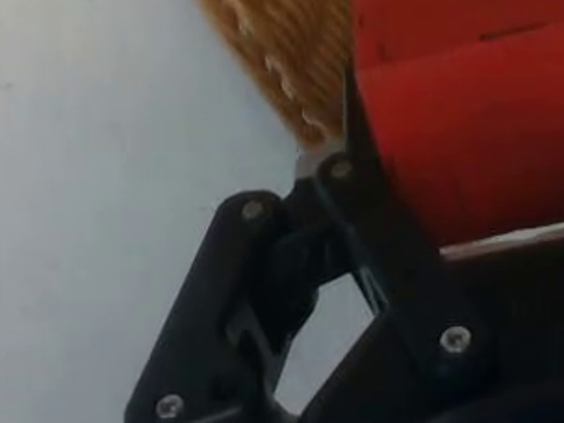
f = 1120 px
<question>I want to know how far the point at (167, 13) is from the camera. Report lengths in inches. Answer in a sentence.</question>
<answer>Relative to the camera, the point at (167, 13) sits at a depth of 15.9 inches.</answer>
<question>Estimate how far from the lens the point at (192, 145) is. Report lengths in inches. Answer in a sentence.</question>
<answer>The point at (192, 145) appears at a camera distance of 17.2 inches.</answer>
<question>please estimate depth for the point at (305, 6)
Report lengths in inches. Answer in a sentence.</question>
<answer>The point at (305, 6) appears at a camera distance of 14.3 inches.</answer>
<question>camera to the point at (156, 247) distance pls
Report lengths in inches. Answer in a sentence.</question>
<answer>The point at (156, 247) has a depth from the camera of 18.3 inches.</answer>
<question>What depth would a depth sensor at the camera report for the point at (173, 236), in inches? Answer in a sentence.</question>
<answer>The distance from the camera to the point at (173, 236) comes out to 18.2 inches.</answer>
<question>Camera distance of the point at (162, 43), in inches? Tell me briefly.</question>
<answer>The point at (162, 43) is at a depth of 16.2 inches.</answer>
